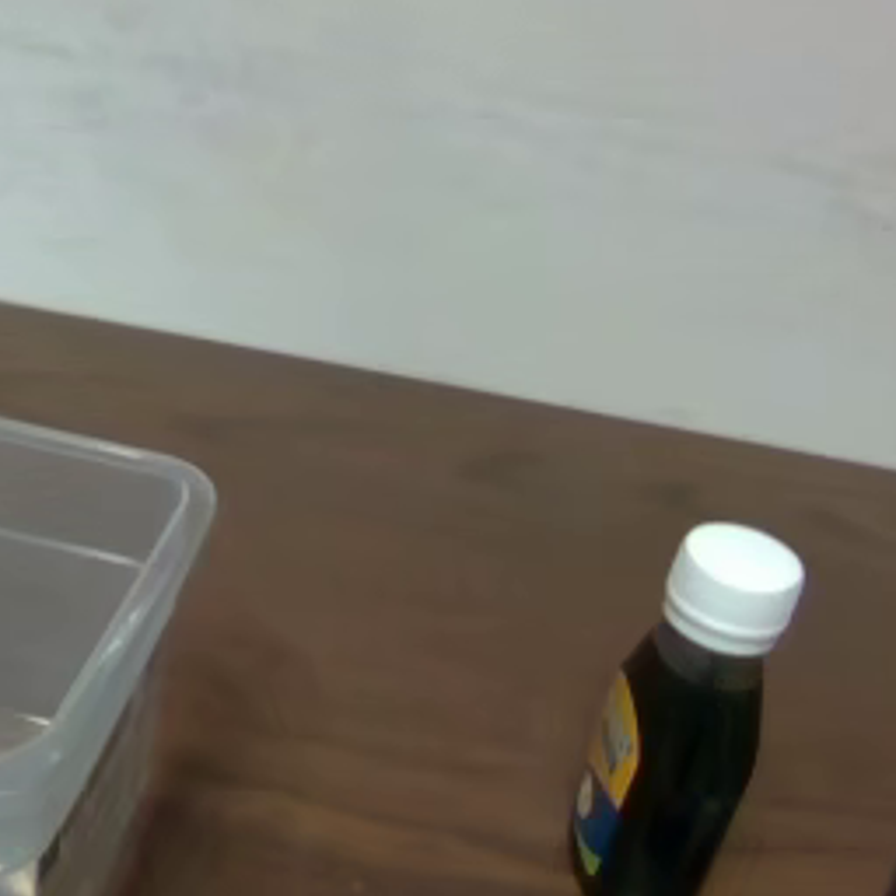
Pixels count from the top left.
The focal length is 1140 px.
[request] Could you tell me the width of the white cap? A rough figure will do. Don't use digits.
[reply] three centimetres
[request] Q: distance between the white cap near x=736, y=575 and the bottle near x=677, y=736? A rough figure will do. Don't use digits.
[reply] five centimetres
